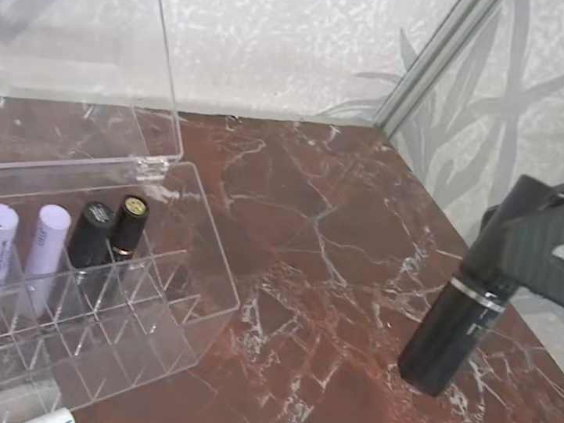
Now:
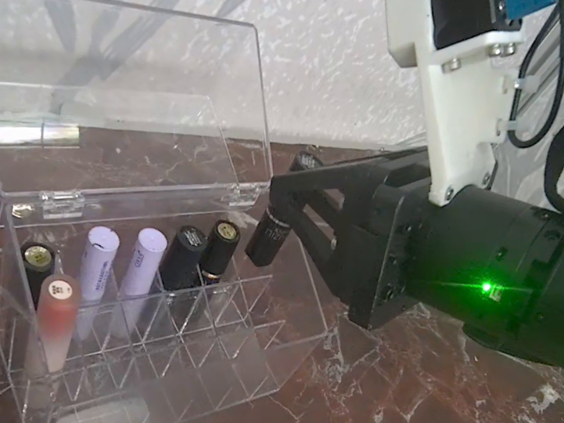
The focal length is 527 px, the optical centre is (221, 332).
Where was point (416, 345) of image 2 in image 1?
[332, 313]
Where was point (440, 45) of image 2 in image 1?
moved
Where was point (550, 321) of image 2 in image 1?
moved
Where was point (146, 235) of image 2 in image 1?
[48, 212]
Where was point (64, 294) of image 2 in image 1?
out of view
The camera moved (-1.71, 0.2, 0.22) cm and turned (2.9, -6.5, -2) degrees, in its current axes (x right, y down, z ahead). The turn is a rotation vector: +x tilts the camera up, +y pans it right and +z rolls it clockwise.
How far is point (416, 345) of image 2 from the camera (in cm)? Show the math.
Match in image 1: (332, 313)
Lens distortion: small
Corrected for the turn = (332, 313) rotated by (-2.9, 6.5, 2) degrees = (396, 345)
Disparity in x = 396 - 416 = -20 px
Pixels from centre = 396 - 221 = 175 px
Depth = (focal length × move right - pixels from centre × move ahead) / disparity = (527 × (-1.71) - 175 × 0.22) / (-20) = (-901.17 - 38.5) / (-20) = -939.67 / (-20) = 47.0 cm
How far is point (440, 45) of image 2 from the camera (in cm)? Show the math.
Match in image 1: it moved, so can't triangulate
Estimated depth ≈ 22.3 cm
